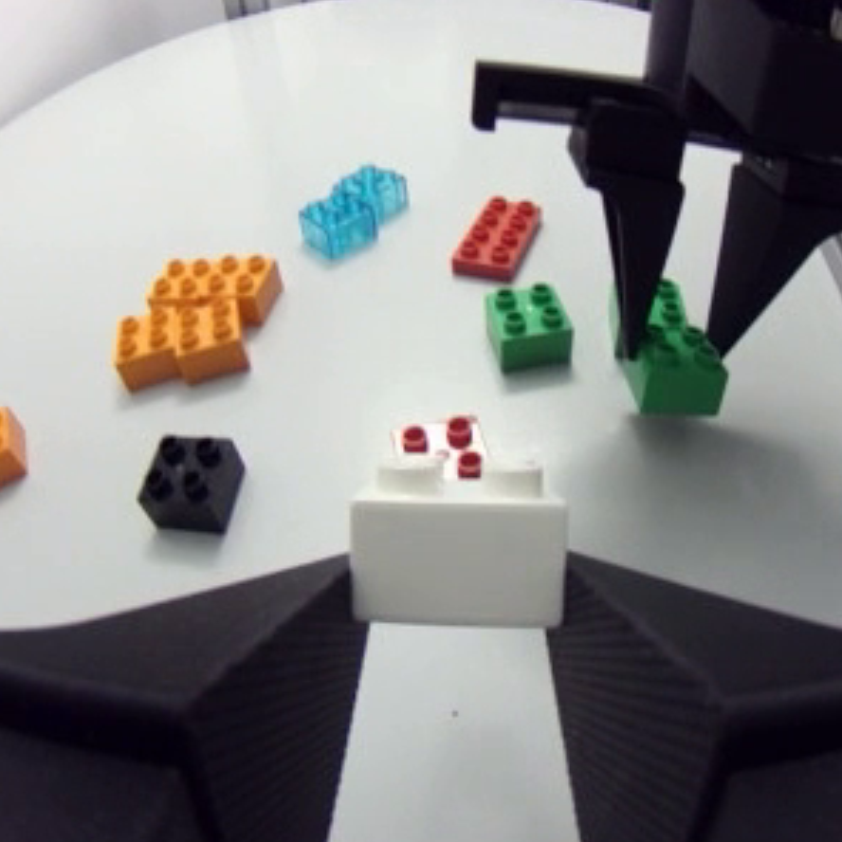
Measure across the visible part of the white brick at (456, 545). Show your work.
True span ~ 3.3 cm
Edge pixels: (350, 543), (566, 549)
Apparent span = sqrt((566 - 350)**2 + (549 - 543)**2) = 216 px
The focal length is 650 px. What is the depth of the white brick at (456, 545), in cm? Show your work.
Depth = focal length * true span / apparent span = 650 * 3.3 / 216 = 9.9 cm
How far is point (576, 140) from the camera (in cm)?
18.7
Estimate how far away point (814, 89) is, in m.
0.113
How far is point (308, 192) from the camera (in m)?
0.400
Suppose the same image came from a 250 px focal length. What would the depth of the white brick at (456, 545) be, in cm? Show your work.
Depth = focal length * true span / apparent span = 250 * 3.3 / 216 = 3.8 cm
